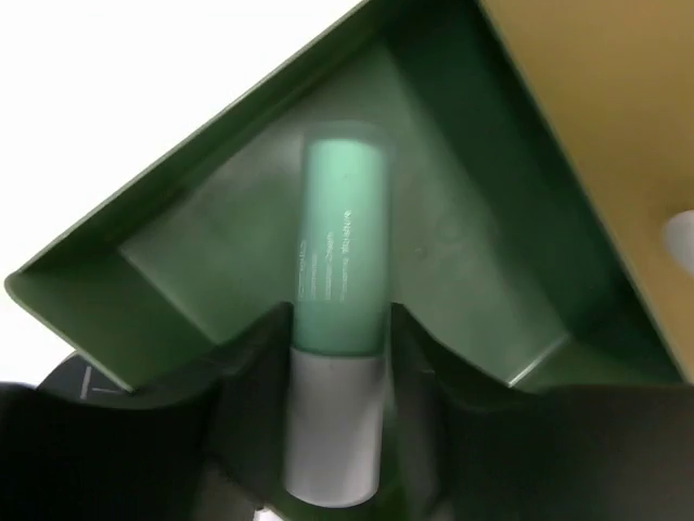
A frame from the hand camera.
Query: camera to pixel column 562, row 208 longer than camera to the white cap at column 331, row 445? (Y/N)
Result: Y
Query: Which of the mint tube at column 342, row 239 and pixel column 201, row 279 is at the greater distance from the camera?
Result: pixel column 201, row 279
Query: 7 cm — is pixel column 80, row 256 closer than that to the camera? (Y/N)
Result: N
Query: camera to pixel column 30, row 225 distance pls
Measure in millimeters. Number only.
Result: 160
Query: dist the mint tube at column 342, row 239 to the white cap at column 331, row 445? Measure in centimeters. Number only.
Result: 6.1
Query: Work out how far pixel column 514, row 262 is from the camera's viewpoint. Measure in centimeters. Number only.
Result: 20.7
